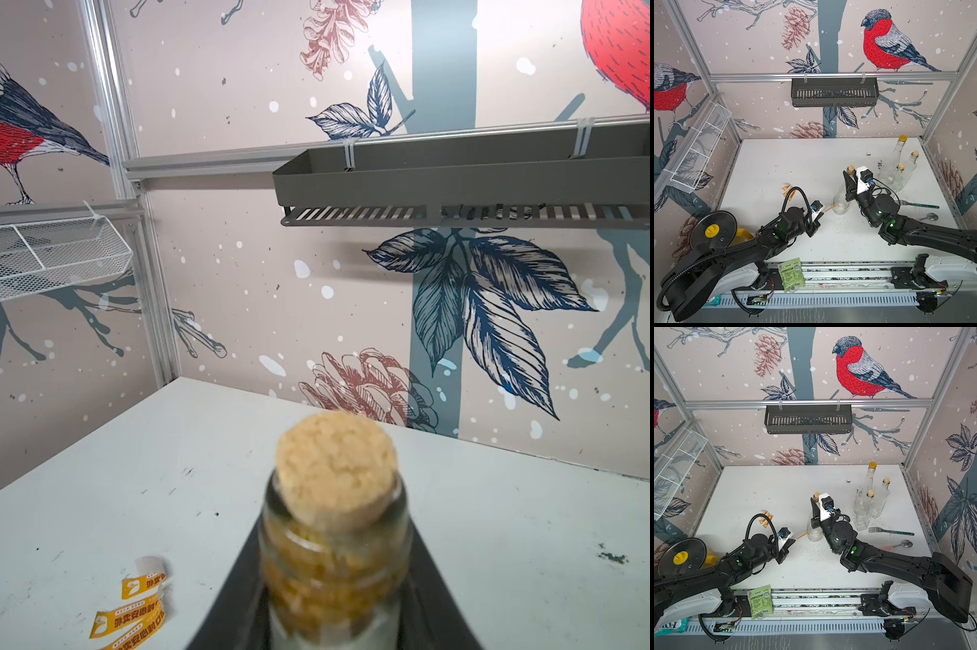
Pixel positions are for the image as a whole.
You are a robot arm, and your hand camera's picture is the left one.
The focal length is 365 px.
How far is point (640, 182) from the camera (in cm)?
31.2
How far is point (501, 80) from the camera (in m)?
0.466
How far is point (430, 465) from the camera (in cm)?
53.7
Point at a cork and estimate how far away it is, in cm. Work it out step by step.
Pixel: (334, 468)
Opposite edges: (276, 477), (398, 467)
Span in pixels = √((398 − 276)² + (477 − 467)²) = 122 px
Physical span ≈ 2.2 cm
Distance = focal length × physical span ÷ span in pixels = 365 × 2.2 ÷ 122 = 6.6 cm
